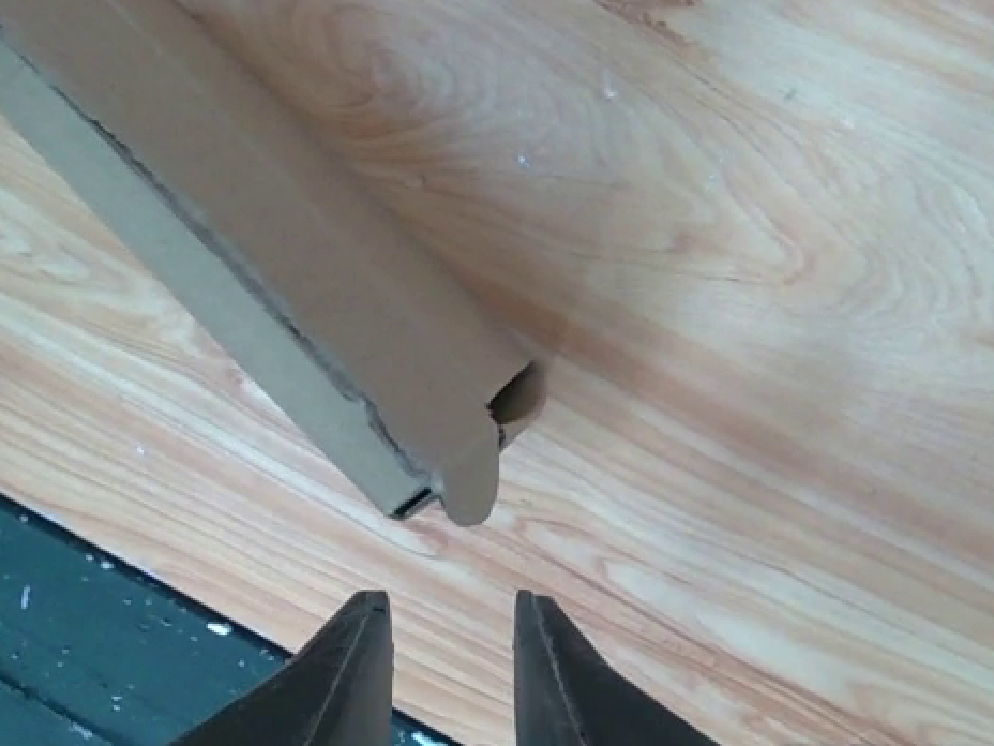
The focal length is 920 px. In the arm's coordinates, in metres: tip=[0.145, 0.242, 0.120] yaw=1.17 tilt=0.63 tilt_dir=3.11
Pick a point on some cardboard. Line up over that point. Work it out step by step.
Cardboard: at (292, 264)
Where the gripper would land: (534, 457)
Offset right in the picture: about -0.027 m
Offset up in the picture: about 0.055 m
Picture right, in the arm's axes = (cos(yaw), sin(yaw)) = (cos(1.17), sin(1.17)) = (0.390, 0.921)
Picture up, in the arm's axes = (-sin(yaw), cos(yaw)) = (-0.921, 0.390)
Move = offset right * picture right + offset up * picture up = -0.027 * (0.390, 0.921) + 0.055 * (-0.921, 0.390) = (-0.061, -0.003) m
Goal = tip + move = (0.145, 0.242) + (-0.061, -0.003) = (0.084, 0.239) m
Length of the move = sqrt((-0.061)^2 + (-0.003)^2) = 0.061 m
Lined up before the move (within 0.02 m)? 0.061 >= 0.02, so no
